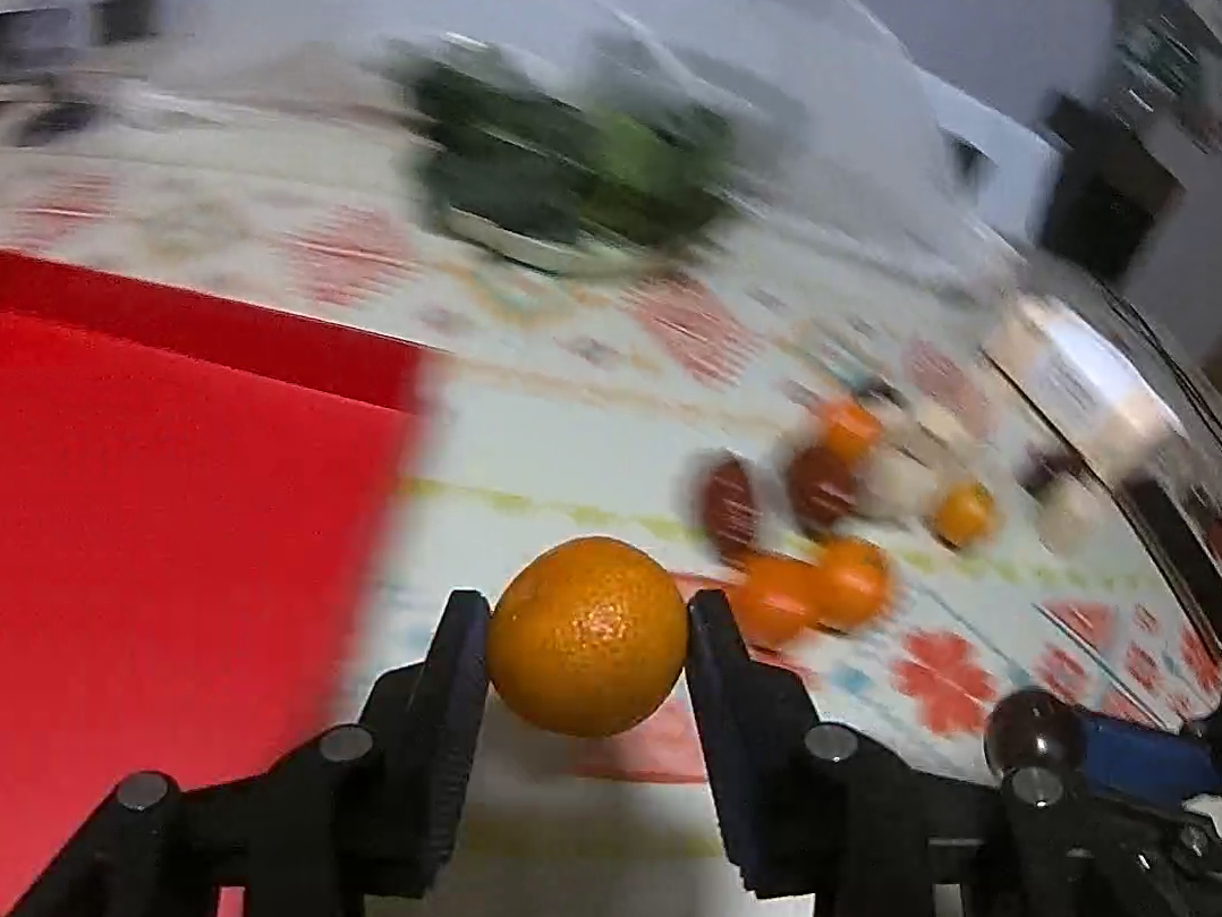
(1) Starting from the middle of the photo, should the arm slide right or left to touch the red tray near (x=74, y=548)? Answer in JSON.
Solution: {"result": "left"}
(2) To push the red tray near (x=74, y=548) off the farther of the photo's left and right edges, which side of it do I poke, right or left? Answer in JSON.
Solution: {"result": "left"}
